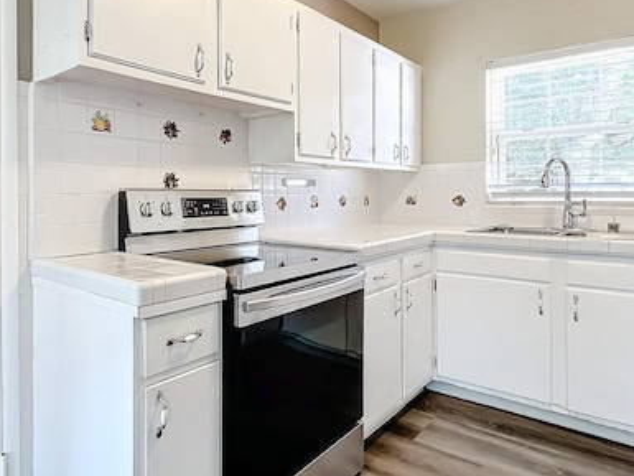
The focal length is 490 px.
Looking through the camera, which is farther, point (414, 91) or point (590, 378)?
point (414, 91)

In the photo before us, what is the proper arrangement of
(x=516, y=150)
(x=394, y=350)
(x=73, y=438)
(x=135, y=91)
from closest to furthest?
1. (x=73, y=438)
2. (x=135, y=91)
3. (x=394, y=350)
4. (x=516, y=150)

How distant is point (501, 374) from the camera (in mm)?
2689

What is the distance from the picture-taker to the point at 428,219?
3.49m

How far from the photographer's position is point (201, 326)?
4.41ft

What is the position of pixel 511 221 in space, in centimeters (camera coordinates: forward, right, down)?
(321, 117, -11)

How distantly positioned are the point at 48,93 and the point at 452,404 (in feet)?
8.26

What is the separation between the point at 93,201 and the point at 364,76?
172 centimetres

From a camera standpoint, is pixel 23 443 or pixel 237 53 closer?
pixel 23 443

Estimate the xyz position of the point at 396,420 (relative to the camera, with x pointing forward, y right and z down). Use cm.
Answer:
(261, 38, 92)

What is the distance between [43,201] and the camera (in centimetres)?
153

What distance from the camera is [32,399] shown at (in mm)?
1536

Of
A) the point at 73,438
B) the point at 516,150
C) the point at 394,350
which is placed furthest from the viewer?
the point at 516,150

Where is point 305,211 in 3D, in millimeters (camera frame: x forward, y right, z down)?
(2845, -81, -158)

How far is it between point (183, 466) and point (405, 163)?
7.99 ft

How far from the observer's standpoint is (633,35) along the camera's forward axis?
2.81m

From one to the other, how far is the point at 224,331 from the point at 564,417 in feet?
6.52

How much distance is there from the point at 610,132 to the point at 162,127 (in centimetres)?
245

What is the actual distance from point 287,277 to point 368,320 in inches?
28.6

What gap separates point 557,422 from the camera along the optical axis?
265 cm

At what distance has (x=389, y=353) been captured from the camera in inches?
94.2

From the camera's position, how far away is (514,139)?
3193mm
